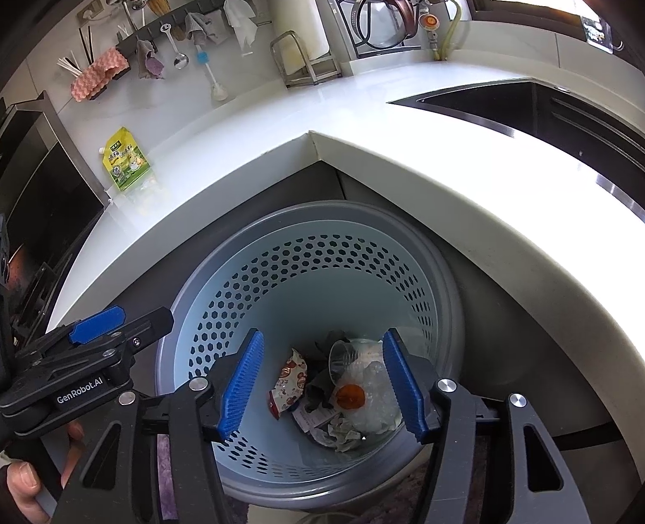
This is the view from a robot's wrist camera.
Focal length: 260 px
Between the surface at (398,232) and the surface at (348,398), what's the distance? Measure in centimetres. No need to be exact.
24 cm

What depth would a depth sensor at the camera report for the surface at (435,388)? Measure in centimetres. No need to be exact.
7 cm

i need the depth for the surface at (252,476)
Measure in centimetres. No need to be exact.
12 cm

Looking at this photo, what's the depth of the surface at (398,232)? Measure in centimetres. No need to be exact.
20 cm

